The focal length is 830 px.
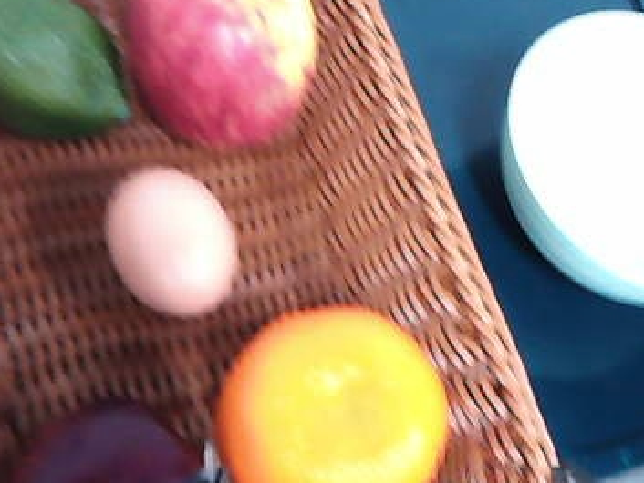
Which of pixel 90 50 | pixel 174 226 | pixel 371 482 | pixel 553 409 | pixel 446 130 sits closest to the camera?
pixel 371 482

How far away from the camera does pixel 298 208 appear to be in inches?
14.08

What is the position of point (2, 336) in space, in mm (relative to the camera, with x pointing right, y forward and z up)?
(-114, 310, -35)

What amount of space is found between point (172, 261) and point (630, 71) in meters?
0.24

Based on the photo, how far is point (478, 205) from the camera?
1.268 ft

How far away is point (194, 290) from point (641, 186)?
233mm

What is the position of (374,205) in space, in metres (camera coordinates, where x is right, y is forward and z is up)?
(0.021, 0.329, 0.015)

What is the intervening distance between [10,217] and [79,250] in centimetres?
2.8

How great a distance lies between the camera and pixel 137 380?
1.024 ft

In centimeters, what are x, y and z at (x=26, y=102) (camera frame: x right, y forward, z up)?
(-10.4, 31.1, 4.9)

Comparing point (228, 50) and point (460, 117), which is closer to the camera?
point (228, 50)

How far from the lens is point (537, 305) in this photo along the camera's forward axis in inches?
14.52

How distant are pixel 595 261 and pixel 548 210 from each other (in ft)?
0.09

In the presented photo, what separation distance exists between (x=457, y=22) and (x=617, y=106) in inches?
3.65

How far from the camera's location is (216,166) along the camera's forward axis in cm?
35.7

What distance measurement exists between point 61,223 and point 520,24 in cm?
25.5

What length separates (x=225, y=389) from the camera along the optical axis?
274 millimetres

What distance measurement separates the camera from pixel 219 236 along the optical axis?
0.30 meters

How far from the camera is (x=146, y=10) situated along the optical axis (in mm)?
307

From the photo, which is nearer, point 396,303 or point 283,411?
point 283,411

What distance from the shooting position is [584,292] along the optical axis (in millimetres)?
377

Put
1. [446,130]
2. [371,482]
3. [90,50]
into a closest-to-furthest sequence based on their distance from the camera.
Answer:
[371,482]
[90,50]
[446,130]
